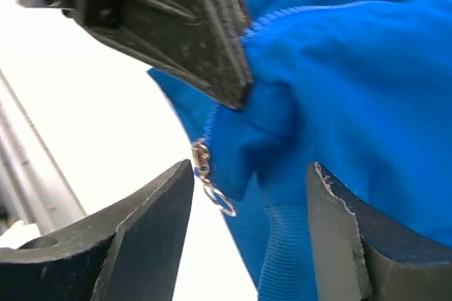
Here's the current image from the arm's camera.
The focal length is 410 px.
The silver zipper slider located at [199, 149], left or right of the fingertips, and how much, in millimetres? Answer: 22 millimetres to the left
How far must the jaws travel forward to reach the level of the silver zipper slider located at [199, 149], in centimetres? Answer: 2.1 centimetres
